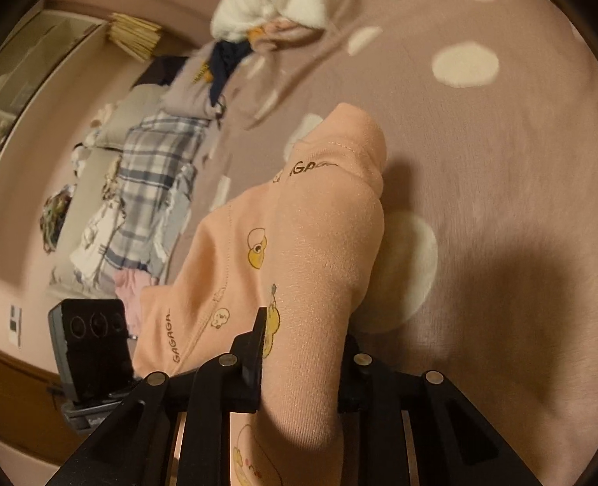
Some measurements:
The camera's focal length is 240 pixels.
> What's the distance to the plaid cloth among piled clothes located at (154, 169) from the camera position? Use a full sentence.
Measured from the camera, the plaid cloth among piled clothes located at (154, 169) is 64.5 cm away.
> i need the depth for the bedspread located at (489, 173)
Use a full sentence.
From where the picture was taken, the bedspread located at (489, 173) is about 9.4 cm away.
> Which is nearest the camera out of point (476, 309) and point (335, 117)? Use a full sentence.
When point (476, 309) and point (335, 117) are compared by distance to the camera, the closer is point (476, 309).
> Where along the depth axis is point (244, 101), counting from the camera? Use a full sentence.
From the lens, point (244, 101) is about 40.7 cm away.
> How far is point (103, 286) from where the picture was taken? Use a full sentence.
From where the picture was taken, point (103, 286) is about 60.8 cm away.
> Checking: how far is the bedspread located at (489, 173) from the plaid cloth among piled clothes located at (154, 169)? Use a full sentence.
A straight line from the bedspread located at (489, 173) to the plaid cloth among piled clothes located at (154, 169) would be 81.4 cm long.
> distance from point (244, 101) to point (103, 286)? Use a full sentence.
The real-world distance between point (244, 101) and point (103, 286) is approximately 73.0 cm.
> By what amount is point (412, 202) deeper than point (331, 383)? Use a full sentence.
Behind point (331, 383), at a greater camera distance, sits point (412, 202), by 6.3 cm.
